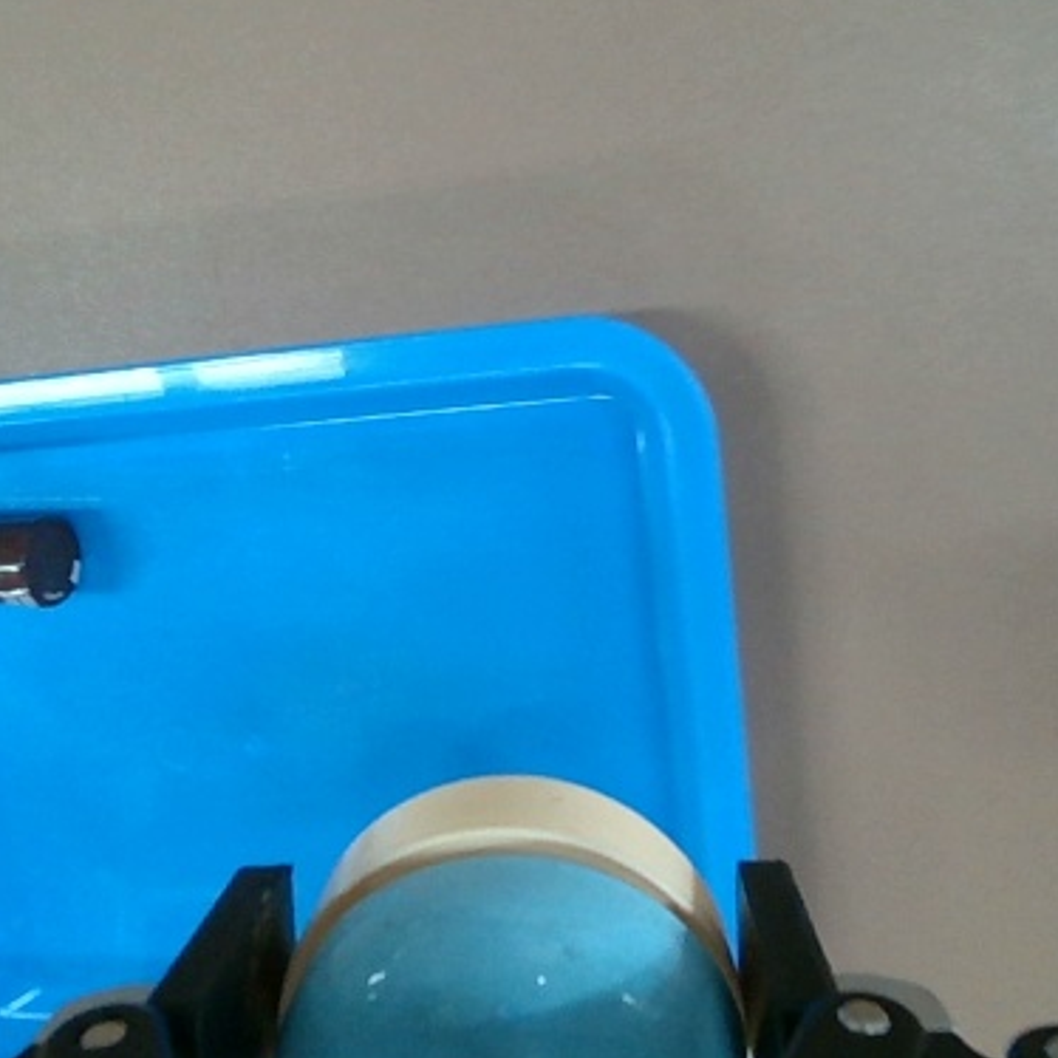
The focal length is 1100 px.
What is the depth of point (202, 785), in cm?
37.9
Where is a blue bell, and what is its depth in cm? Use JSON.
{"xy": [510, 1045], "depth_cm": 11.6}
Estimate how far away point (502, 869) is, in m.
0.13
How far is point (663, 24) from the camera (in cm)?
30.3
